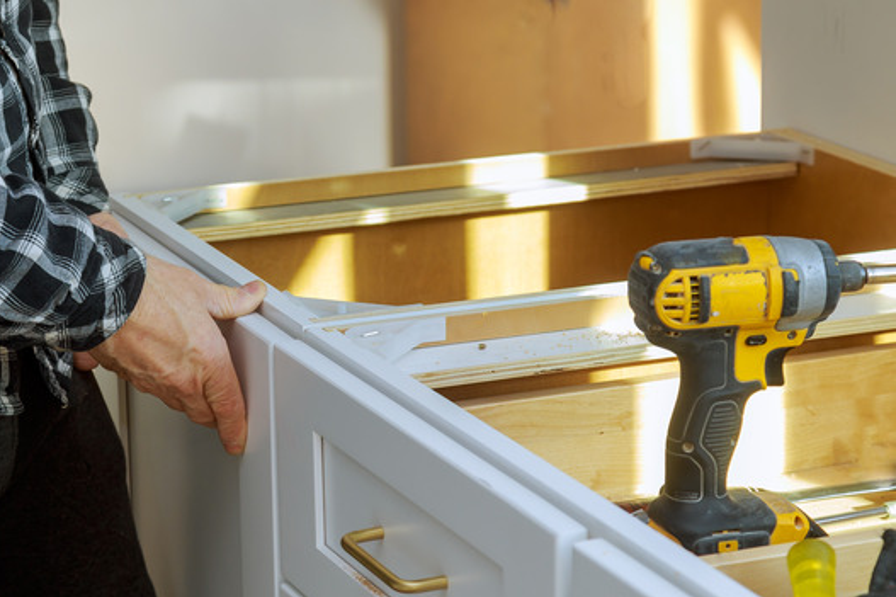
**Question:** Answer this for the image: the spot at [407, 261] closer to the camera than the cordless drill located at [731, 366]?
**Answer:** No

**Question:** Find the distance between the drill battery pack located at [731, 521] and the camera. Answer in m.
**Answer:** ~1.387 m

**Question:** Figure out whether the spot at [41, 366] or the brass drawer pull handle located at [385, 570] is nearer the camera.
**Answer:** The brass drawer pull handle located at [385, 570]

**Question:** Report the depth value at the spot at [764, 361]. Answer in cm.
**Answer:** ~137.6 cm

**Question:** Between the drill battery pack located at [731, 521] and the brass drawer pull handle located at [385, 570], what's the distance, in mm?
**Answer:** ~236 mm

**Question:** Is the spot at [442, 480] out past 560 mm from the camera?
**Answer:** Yes

